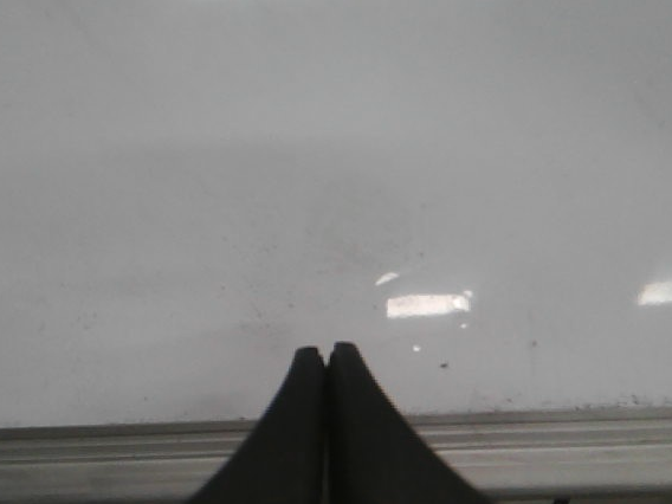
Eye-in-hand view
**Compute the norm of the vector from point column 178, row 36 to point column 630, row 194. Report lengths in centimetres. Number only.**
13.1

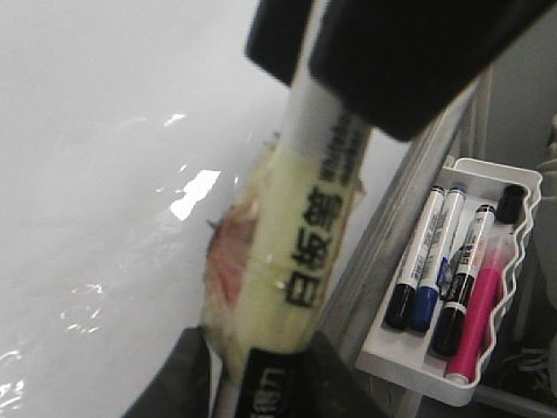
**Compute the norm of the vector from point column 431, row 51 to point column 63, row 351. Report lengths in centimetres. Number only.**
13.7

